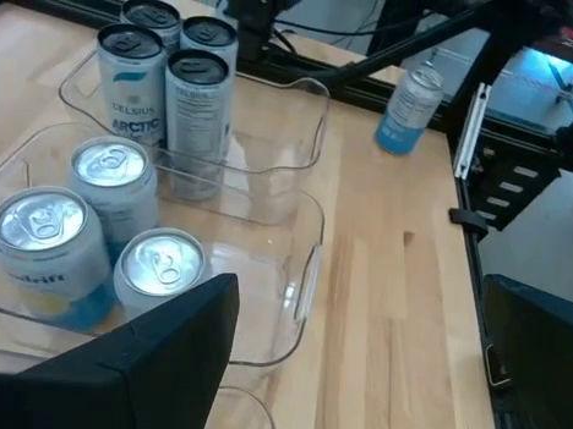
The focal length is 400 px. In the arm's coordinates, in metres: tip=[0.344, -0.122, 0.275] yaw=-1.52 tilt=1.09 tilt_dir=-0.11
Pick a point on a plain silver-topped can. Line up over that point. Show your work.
Plain silver-topped can: at (48, 249)
Going straight down, the gripper lands: below the image
Error right in the image ~ -0.154 m
Error up in the image ~ 0.098 m
Image right, in the arm's axes = (cos(yaw), sin(yaw)) = (cos(-1.52), sin(-1.52)) = (0.051, -0.999)
Image up, in the arm's axes = (-sin(yaw), cos(yaw)) = (0.999, 0.051)
Move = error right * image right + error up * image up = -0.154 * (0.051, -0.999) + 0.098 * (0.999, 0.051) = (0.090, 0.159) m
New position = tip + move = (0.344, -0.122) + (0.090, 0.159) = (0.434, 0.037) m
Length of the move = sqrt(0.090**2 + 0.159**2) = 0.183 m
Lined up before the move (within 0.02 m)? 0.183 >= 0.02, so no
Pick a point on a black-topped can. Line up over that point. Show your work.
Black-topped can: at (197, 69)
Going straight down, the gripper lands: below the image
Error right in the image ~ -0.103 m
Error up in the image ~ 0.288 m
Image right, in the arm's axes = (cos(yaw), sin(yaw)) = (cos(-1.52), sin(-1.52)) = (0.051, -0.999)
Image up, in the arm's axes = (-sin(yaw), cos(yaw)) = (0.999, 0.051)
Move = error right * image right + error up * image up = -0.103 * (0.051, -0.999) + 0.288 * (0.999, 0.051) = (0.282, 0.118) m
New position = tip + move = (0.344, -0.122) + (0.282, 0.118) = (0.626, -0.004) m
Length of the move = sqrt(0.282**2 + 0.118**2) = 0.306 m
Lined up before the move (within 0.02 m)? 0.306 >= 0.02, so no
